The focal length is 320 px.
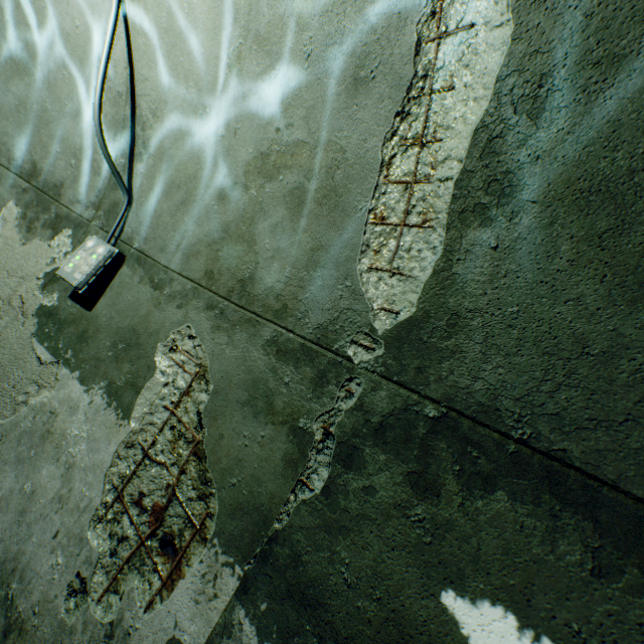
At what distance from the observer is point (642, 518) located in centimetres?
74

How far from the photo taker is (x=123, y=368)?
2.11 metres

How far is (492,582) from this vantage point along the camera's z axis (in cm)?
84

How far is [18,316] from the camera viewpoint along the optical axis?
256cm

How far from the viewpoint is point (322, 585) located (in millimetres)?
1052

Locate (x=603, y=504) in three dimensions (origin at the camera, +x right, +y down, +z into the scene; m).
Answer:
(0.68, 0.44, 0.78)

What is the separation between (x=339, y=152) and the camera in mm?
1479

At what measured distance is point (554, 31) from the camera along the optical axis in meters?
0.90

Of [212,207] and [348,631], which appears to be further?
[212,207]

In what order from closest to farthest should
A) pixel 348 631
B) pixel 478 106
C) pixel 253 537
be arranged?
pixel 348 631 → pixel 478 106 → pixel 253 537

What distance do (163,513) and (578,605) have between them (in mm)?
1555

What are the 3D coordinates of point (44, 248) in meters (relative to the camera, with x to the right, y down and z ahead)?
(-2.32, -0.62, 2.70)

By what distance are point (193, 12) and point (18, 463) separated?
2968mm

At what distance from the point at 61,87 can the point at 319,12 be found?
2.45 m

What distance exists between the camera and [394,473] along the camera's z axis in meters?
1.08

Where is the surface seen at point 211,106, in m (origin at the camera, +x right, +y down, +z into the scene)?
(-0.69, -1.35, 2.01)

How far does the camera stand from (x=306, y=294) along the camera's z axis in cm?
157

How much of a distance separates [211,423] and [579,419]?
1.48 metres

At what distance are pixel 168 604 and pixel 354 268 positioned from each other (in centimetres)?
157

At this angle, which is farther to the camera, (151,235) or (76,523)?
(151,235)

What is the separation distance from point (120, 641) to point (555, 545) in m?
1.66

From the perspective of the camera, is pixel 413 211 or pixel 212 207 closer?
pixel 413 211

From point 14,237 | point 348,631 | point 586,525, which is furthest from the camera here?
point 14,237
